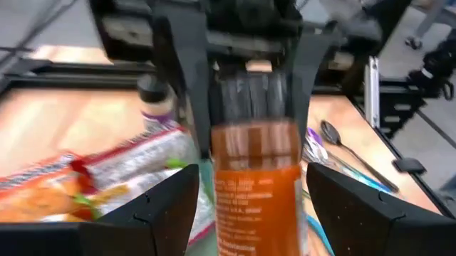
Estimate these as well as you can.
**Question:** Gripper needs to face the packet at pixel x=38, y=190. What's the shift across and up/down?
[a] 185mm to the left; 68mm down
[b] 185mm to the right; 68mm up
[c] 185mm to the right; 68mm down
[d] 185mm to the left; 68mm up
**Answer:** a

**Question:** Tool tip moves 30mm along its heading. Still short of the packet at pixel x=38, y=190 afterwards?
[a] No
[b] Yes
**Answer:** b

